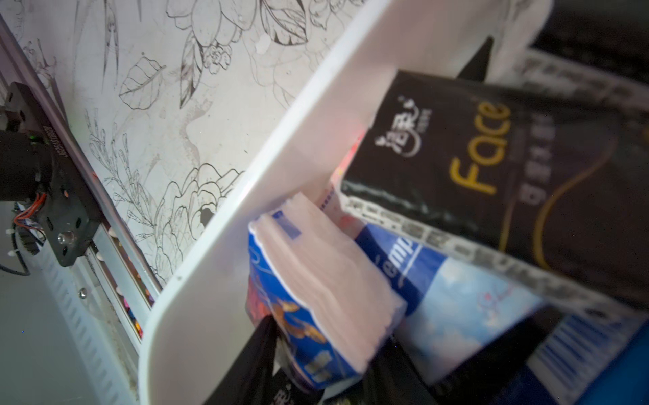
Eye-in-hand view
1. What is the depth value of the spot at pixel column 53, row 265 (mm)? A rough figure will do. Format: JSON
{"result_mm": 236}
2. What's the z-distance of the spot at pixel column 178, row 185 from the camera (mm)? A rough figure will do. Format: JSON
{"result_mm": 173}
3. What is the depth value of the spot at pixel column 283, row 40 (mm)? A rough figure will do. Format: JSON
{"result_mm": 139}
